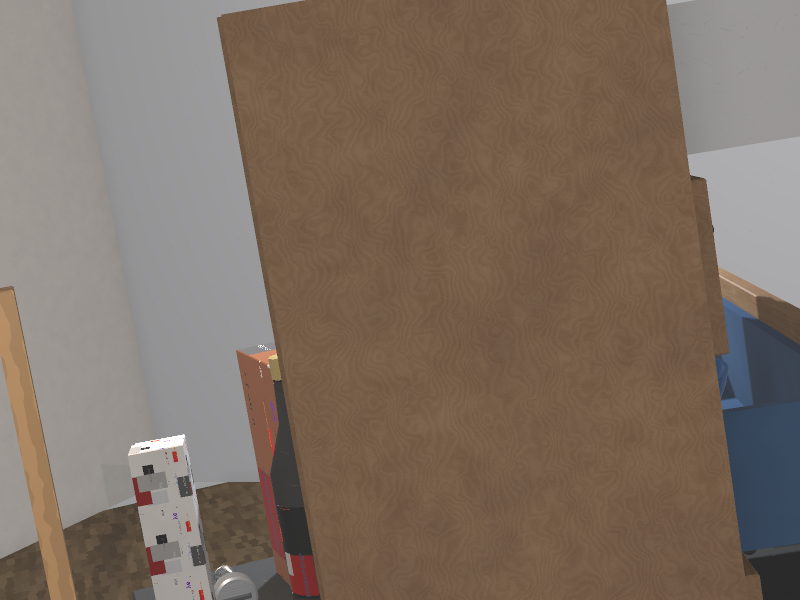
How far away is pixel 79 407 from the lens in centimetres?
542.7

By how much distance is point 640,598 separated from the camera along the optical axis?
0.752 m

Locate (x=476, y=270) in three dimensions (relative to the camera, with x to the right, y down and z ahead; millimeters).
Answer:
(41, -16, 730)

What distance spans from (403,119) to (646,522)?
25.8 centimetres

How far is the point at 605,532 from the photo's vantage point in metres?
0.748

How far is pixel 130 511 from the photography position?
5410 millimetres

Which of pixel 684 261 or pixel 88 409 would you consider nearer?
pixel 684 261

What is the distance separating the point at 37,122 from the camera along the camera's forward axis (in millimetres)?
5346

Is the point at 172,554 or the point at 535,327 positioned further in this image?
the point at 172,554

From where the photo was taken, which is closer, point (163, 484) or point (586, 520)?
point (586, 520)

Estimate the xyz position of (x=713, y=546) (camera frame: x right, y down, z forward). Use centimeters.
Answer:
(17.3, 13.6, 74.7)

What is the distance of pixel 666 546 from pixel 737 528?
4.0cm

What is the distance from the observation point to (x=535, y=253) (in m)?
0.728

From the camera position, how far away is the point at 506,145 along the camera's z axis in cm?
72.1

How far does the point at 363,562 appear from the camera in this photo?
0.753 metres

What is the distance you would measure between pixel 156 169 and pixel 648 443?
492.5cm

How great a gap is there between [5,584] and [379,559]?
4254 mm
